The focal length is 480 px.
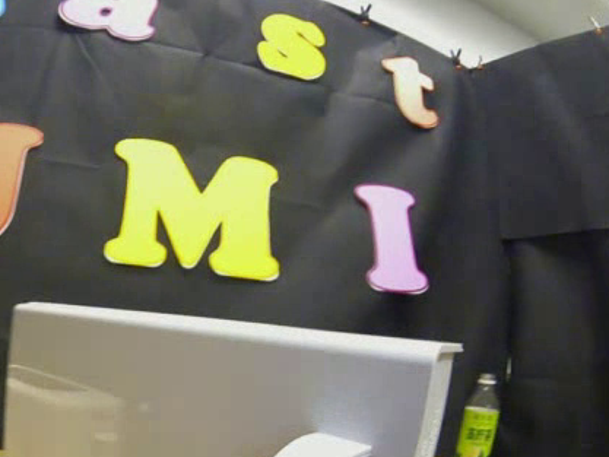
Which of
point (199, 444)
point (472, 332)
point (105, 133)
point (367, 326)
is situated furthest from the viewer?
point (472, 332)

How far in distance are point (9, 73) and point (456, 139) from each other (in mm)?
1135

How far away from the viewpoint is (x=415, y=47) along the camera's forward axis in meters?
1.407

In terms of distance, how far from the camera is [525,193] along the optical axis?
1.236 metres

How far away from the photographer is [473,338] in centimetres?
112.7

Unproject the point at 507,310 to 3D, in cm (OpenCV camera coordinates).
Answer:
(58.6, 21.3, 122.8)

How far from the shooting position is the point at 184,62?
37.86 inches

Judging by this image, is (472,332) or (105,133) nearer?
(105,133)

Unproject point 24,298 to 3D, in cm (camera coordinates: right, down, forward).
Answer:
(-44.0, 11.2, 63.5)

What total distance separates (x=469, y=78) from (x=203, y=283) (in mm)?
1257

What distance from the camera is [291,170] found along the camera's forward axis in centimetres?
99.7

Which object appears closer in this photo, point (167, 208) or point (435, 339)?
point (167, 208)

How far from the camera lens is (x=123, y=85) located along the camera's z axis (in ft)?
2.844

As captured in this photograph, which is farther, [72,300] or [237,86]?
[237,86]

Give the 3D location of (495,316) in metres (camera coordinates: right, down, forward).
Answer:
(0.534, 0.227, 1.192)

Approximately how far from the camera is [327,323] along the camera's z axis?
2.992ft

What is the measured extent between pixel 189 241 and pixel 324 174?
0.367 metres

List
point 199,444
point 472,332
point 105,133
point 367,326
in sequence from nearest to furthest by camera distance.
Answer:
1. point 199,444
2. point 105,133
3. point 367,326
4. point 472,332

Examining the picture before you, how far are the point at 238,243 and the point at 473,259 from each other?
662 millimetres

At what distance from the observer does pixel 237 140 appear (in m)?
0.955

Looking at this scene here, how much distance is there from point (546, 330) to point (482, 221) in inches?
14.47

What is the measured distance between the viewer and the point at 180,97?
0.924 m

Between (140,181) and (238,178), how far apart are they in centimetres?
19.7
